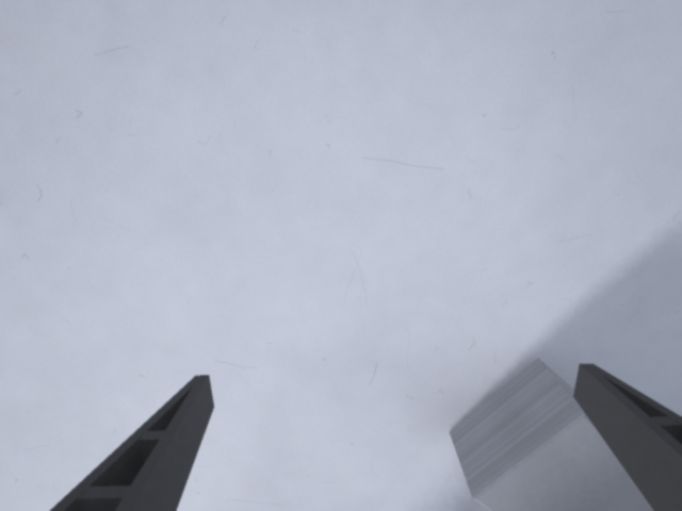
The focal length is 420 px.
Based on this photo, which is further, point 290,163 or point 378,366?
point 378,366

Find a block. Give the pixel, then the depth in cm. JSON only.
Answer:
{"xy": [540, 451], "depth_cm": 15.8}

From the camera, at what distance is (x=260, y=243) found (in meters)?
0.166

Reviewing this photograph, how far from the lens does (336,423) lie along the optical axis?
198 mm

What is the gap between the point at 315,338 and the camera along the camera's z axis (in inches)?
7.15

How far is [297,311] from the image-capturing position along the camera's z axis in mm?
177

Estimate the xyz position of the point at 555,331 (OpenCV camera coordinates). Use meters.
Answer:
(0.094, 0.033, 0.183)

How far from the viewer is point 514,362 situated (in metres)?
0.188

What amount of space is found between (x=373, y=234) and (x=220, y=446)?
12.8 centimetres

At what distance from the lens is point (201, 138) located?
15.2 centimetres

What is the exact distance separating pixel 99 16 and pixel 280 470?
8.04 inches

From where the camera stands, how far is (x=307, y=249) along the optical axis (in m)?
0.167

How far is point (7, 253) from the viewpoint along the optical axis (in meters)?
0.166

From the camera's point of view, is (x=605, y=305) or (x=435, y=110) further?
(x=605, y=305)

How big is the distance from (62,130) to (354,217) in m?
0.110

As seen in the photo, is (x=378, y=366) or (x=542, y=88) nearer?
(x=542, y=88)

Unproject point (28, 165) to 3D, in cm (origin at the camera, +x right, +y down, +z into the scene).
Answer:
(-11.5, -3.3, 15.4)

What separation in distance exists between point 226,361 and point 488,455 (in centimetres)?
11.8
